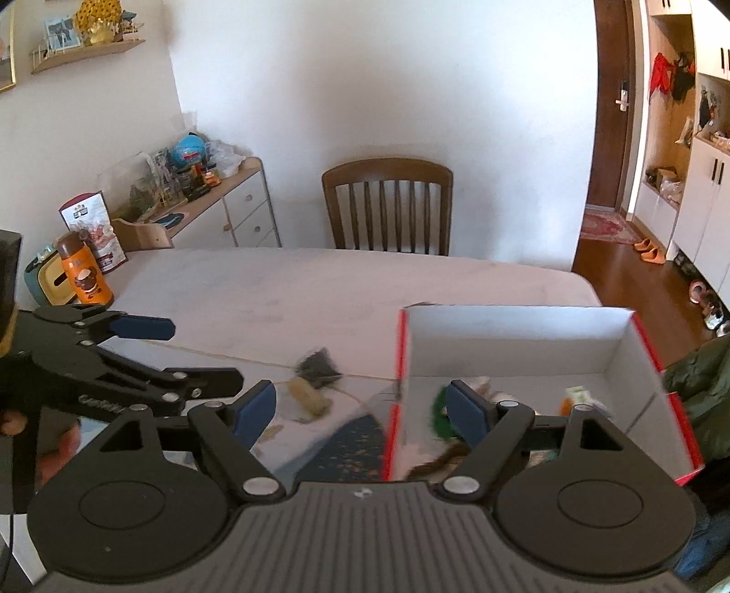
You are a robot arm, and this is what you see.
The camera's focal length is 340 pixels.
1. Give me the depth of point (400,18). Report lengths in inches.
Approx. 32.6 inches.
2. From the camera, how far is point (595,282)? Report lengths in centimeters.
Approx. 168.5 centimeters.
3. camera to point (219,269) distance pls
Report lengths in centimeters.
Approx. 68.0 centimeters.
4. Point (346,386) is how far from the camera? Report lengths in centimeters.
Approx. 41.7 centimeters.
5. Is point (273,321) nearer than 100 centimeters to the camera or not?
Yes.
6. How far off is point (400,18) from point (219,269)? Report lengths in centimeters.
Approx. 97.9 centimeters.
